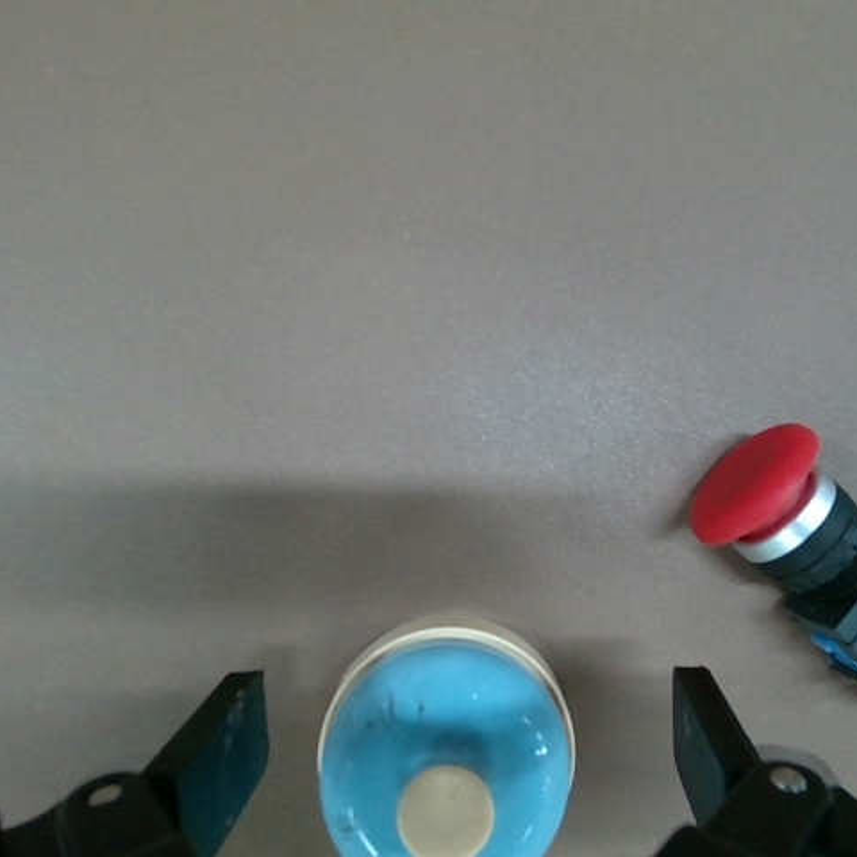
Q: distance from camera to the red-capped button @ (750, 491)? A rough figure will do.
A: 16 centimetres
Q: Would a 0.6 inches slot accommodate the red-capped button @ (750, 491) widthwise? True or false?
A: false
